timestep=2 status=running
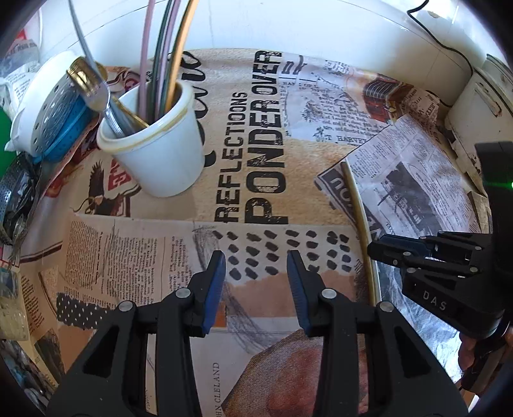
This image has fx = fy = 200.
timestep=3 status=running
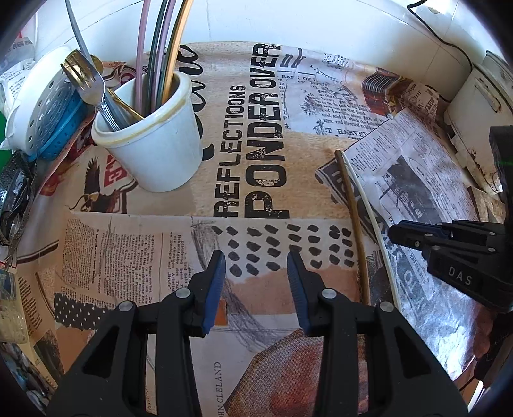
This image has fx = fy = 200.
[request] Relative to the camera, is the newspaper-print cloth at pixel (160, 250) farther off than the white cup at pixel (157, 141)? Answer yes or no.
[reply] Yes
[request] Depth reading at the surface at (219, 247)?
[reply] 16.7 cm
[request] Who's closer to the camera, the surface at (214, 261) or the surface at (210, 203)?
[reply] The surface at (214, 261)
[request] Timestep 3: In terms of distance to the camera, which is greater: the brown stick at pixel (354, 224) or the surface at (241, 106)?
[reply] The surface at (241, 106)
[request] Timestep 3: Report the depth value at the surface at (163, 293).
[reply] 14.7 cm
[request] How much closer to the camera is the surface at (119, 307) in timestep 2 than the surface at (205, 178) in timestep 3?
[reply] 13.2 cm
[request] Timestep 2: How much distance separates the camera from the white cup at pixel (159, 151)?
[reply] 13.2 cm
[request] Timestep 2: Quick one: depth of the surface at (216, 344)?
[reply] 13.6 cm
